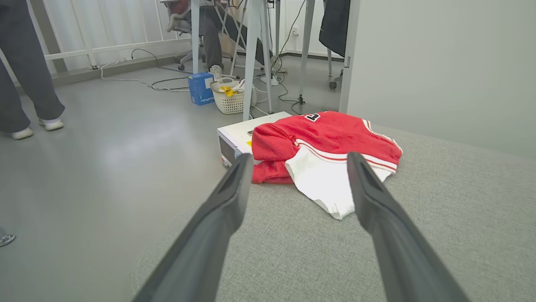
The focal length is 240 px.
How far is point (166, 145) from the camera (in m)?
1.08
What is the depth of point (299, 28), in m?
2.70
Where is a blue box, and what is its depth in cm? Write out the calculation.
Pixel: (201, 79)
Endpoints: (200, 72), (202, 104)
Apparent span = √((202 - 200)² + (104 - 72)²) = 32 px
Physical span ≈ 19.0 cm
Depth = focal length · physical span / apparent span = 240 · 19.0 / 32 = 142.5 cm
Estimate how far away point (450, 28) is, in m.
0.53
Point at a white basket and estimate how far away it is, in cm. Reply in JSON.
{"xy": [229, 104], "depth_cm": 130.0}
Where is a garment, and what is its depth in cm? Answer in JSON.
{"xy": [302, 145], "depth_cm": 32.9}
